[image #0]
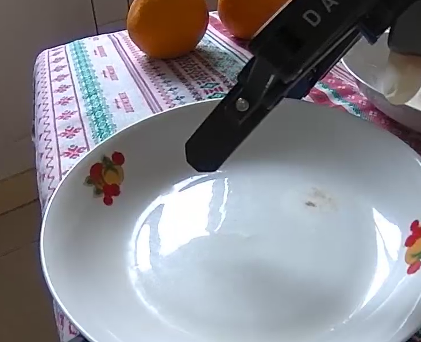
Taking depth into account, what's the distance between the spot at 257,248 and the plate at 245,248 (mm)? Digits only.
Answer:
5
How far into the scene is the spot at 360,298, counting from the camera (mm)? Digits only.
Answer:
157
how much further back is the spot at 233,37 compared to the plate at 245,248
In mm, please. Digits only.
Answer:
253
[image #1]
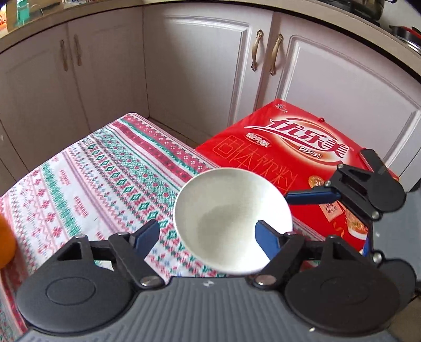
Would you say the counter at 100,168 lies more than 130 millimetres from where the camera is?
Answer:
Yes
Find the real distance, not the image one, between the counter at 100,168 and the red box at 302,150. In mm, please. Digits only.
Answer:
356
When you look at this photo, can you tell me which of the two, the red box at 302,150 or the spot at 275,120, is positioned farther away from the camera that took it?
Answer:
spot at 275,120
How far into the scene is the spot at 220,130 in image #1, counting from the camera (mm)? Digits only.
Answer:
834
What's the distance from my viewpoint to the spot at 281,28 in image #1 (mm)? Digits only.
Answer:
428
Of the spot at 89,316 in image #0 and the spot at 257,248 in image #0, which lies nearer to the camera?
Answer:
spot at 89,316 in image #0
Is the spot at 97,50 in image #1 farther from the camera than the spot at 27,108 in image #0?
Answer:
No
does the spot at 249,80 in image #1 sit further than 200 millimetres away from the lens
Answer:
Yes
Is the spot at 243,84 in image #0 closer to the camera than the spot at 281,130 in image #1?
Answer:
Yes
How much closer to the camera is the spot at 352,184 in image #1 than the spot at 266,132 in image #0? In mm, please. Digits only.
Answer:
78
